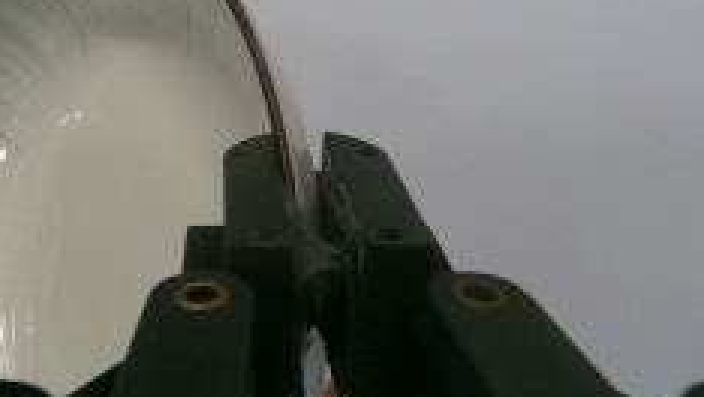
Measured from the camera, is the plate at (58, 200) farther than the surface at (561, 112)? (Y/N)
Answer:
N
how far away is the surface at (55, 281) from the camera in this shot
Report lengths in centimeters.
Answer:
19 centimetres
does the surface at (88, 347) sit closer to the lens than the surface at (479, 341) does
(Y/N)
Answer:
N
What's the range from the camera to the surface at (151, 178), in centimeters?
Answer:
17 centimetres
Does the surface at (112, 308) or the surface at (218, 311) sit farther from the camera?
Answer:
the surface at (112, 308)
